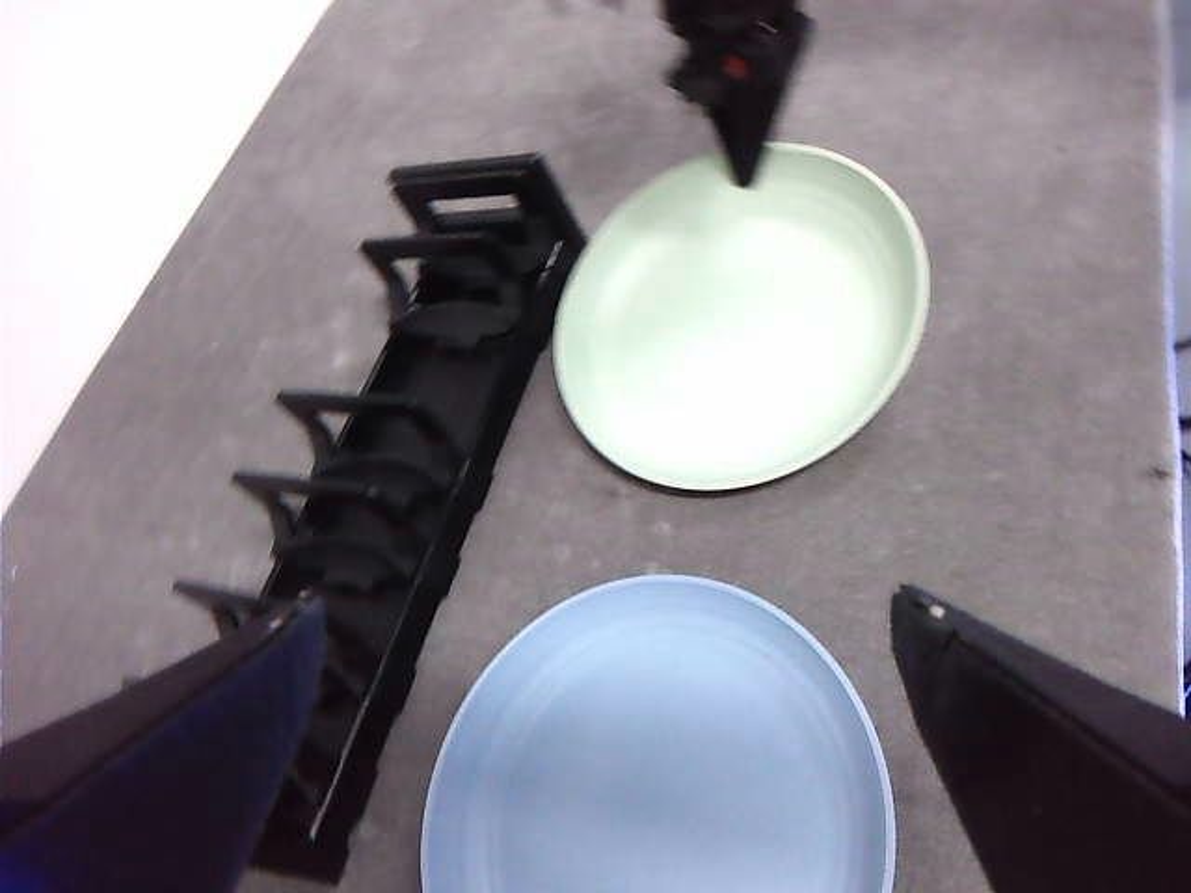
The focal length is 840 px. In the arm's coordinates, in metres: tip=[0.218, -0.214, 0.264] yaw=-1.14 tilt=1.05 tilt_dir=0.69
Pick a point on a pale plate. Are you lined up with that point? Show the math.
Pale plate: at (663, 739)
Spot straight below the gripper: (885, 871)
Gap right in the picture ≈ -0.084 m
Gap up in the picture ≈ 0.059 m
Picture right, in the arm's axes = (cos(yaw), sin(yaw)) = (cos(-1.14), sin(-1.14)) = (0.418, -0.909)
Picture up, in the arm's axes = (-sin(yaw), cos(yaw)) = (0.909, 0.418)
Move = gap right * picture right + gap up * picture up = -0.084 * (0.418, -0.909) + 0.059 * (0.909, 0.418) = (0.019, 0.101) m
New position = tip + move = (0.218, -0.214) + (0.019, 0.101) = (0.237, -0.113) m
Length of the move = sqrt(0.019^2 + 0.101^2) = 0.103 m
Lined up (within 0.02 m)? 0.103 >= 0.02, so no
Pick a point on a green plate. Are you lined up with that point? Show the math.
Green plate: at (737, 326)
Spot straight below the gripper: (885, 871)
Gap right in the picture ≈ -0.025 m
Gap up in the picture ≈ 0.280 m
Picture right, in the arm's axes = (cos(yaw), sin(yaw)) = (cos(-1.14), sin(-1.14)) = (0.418, -0.909)
Picture up, in the arm's axes = (-sin(yaw), cos(yaw)) = (0.909, 0.418)
Move = gap right * picture right + gap up * picture up = -0.025 * (0.418, -0.909) + 0.280 * (0.909, 0.418) = (0.244, 0.140) m
New position = tip + move = (0.218, -0.214) + (0.244, 0.140) = (0.462, -0.074) m
Length of the move = sqrt(0.244^2 + 0.140^2) = 0.281 m
Lined up (within 0.02 m)? 0.281 >= 0.02, so no
